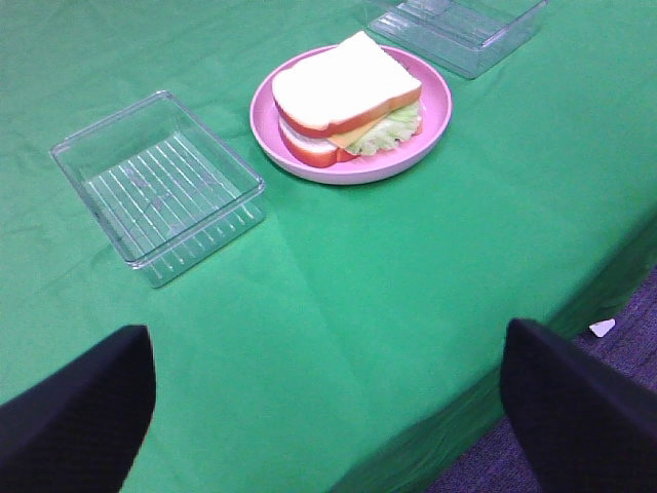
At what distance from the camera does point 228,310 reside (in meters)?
0.422

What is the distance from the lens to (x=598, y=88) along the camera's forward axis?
55.9cm

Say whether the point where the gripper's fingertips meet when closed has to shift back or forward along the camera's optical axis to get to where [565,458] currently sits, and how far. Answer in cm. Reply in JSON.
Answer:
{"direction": "back", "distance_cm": 2.6}

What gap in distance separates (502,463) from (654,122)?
764 millimetres

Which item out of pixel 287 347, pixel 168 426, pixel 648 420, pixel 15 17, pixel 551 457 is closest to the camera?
pixel 648 420

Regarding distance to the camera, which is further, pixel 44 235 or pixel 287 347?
pixel 44 235

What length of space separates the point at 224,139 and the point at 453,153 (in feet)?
0.804

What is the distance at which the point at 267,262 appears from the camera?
45.0cm

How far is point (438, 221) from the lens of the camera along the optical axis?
0.464 meters

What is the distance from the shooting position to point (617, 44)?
1.988ft

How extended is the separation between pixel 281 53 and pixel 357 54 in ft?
0.511

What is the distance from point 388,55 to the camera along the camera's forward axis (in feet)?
1.736

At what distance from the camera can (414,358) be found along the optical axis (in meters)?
0.384

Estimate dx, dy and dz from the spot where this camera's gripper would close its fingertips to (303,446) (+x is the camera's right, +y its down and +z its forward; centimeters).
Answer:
(-1.6, 12.1, 23.0)

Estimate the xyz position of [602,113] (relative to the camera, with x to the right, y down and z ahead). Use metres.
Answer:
(0.288, -0.116, 0.536)

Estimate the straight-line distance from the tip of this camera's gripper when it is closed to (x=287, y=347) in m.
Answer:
0.286

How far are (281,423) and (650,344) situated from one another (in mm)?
1084

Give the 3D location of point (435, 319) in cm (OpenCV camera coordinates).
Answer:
(8.7, 7.6, 40.3)

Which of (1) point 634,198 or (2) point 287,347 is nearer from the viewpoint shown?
(2) point 287,347

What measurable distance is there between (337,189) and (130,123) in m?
0.231

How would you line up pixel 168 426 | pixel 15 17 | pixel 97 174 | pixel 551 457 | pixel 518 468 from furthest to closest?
pixel 518 468, pixel 15 17, pixel 97 174, pixel 168 426, pixel 551 457

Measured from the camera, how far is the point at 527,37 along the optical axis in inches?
24.23

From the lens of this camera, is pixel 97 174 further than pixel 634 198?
Yes

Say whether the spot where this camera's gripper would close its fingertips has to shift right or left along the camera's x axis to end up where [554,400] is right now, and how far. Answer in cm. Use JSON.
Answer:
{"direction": "right", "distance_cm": 4.4}

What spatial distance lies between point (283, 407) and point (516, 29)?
19.03 inches

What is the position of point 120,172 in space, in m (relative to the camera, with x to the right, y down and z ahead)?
(-0.217, -0.055, 0.538)

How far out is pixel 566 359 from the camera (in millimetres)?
95
